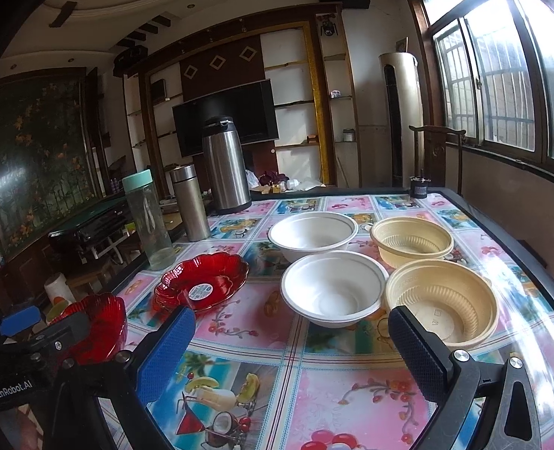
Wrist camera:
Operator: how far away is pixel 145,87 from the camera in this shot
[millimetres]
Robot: I'd estimate 2361 mm.
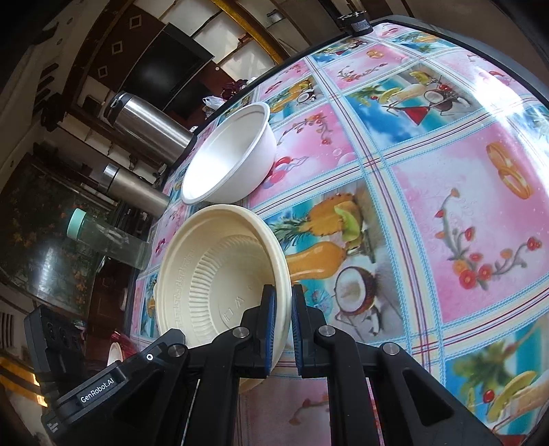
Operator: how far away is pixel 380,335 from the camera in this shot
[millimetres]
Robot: I'd estimate 108 mm.
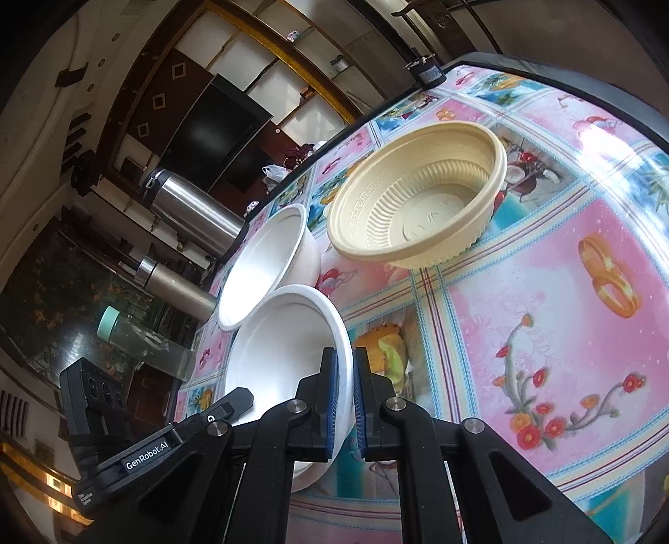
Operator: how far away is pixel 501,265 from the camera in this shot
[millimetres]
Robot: I'd estimate 134 mm.
